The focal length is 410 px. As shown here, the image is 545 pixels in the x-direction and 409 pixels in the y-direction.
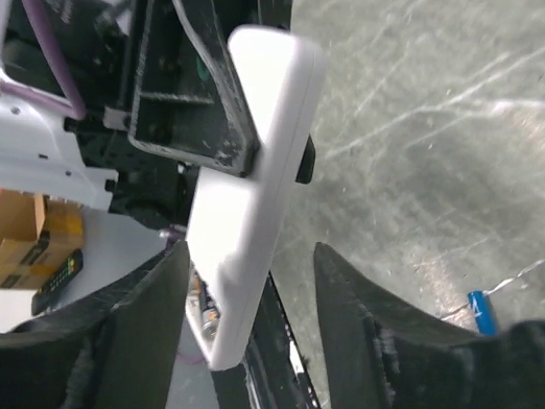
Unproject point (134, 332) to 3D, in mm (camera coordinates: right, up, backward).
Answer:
(-31, -29, -91)

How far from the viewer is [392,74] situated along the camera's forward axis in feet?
1.314

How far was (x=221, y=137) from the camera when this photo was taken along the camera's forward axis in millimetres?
145

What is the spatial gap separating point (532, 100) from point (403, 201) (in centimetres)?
12.1

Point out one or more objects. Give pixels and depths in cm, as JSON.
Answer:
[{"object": "small blue battery", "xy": [484, 311], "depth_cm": 28.3}]

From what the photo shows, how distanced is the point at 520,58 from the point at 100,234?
26.99 inches

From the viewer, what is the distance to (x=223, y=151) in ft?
0.466

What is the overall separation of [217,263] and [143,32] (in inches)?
4.61

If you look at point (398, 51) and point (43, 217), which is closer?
point (398, 51)

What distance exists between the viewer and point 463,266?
0.309m

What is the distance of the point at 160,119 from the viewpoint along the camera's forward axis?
0.186 meters

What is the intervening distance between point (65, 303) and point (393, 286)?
2.199ft

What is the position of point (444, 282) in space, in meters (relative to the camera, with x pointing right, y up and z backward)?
(0.131, -0.059, -0.316)

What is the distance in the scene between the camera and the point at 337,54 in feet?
1.505

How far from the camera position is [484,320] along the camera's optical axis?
28.1cm

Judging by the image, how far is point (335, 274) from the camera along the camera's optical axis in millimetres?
110

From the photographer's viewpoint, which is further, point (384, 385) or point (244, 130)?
point (244, 130)

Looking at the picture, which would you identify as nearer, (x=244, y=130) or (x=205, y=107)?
(x=244, y=130)
